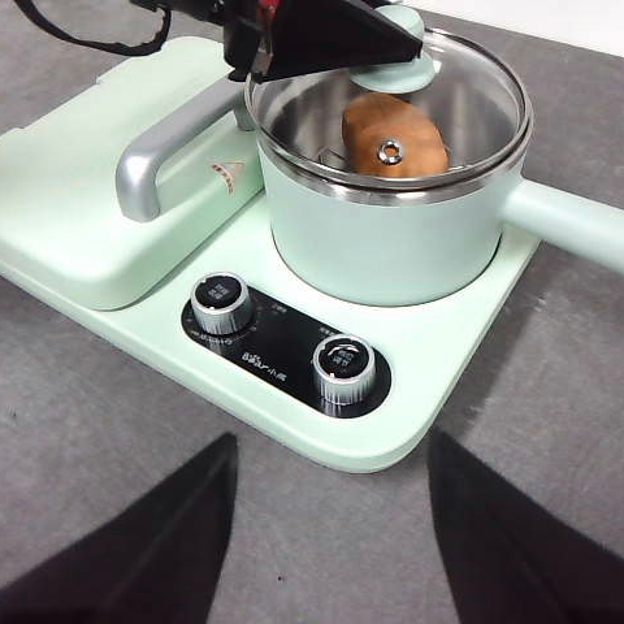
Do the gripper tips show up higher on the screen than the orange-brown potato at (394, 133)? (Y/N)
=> N
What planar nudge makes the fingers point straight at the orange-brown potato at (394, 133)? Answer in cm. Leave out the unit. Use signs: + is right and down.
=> +3.6, -4.6
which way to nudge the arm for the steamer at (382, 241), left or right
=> right
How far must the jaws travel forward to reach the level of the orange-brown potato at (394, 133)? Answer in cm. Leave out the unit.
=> 23.5
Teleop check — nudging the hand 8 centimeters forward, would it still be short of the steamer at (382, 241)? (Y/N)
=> Y
